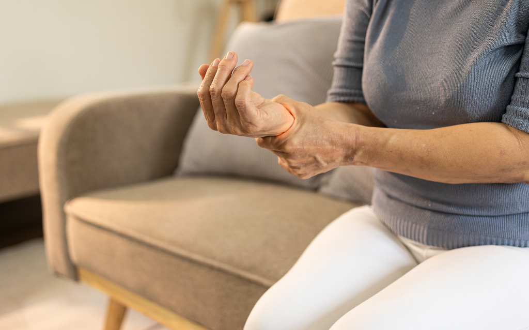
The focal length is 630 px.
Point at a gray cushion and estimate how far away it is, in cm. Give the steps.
Position in the image: (272, 75)
Edge pixels: (217, 172), (318, 18)
Size in pixels = √((318 − 217)² + (172 − 18)²) = 184 px
Physical size ≈ 38.0 cm
Distance from the camera = focal length × physical size ÷ size in pixels = 630 × 38.0 ÷ 184 = 130.1 cm
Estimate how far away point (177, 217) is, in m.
1.100
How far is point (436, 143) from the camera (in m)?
0.748
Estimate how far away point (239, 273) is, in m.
0.931
